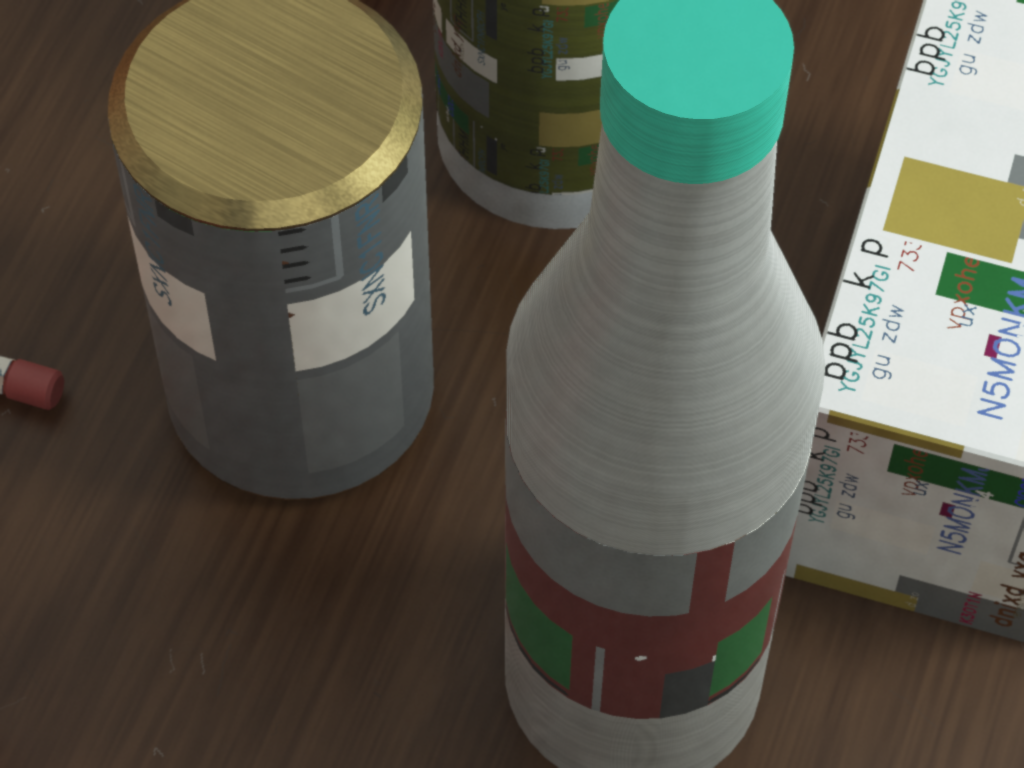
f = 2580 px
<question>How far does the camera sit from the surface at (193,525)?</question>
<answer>about 623 mm</answer>
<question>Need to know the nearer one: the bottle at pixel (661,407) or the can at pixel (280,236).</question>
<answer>the bottle</answer>
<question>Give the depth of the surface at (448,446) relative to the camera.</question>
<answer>about 635 mm</answer>
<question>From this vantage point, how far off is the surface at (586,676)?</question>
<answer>about 542 mm</answer>
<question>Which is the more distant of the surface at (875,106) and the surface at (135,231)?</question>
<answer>the surface at (875,106)</answer>
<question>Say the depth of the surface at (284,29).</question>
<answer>about 547 mm</answer>
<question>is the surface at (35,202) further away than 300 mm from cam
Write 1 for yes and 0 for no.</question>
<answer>1</answer>
